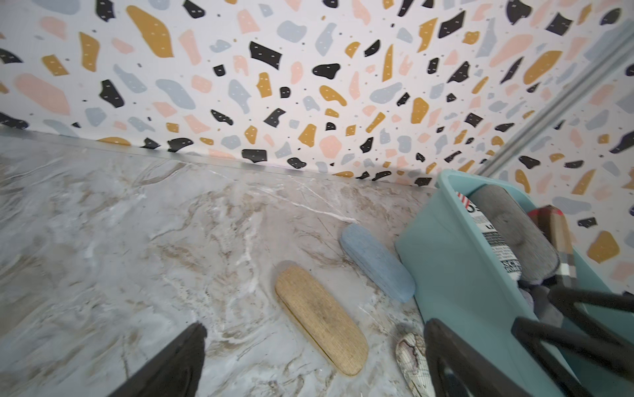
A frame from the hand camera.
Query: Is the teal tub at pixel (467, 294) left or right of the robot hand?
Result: right
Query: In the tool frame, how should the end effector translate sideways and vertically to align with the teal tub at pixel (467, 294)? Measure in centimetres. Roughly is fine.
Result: right 22 cm, down 15 cm
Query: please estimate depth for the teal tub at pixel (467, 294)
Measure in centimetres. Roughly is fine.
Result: roughly 31 cm
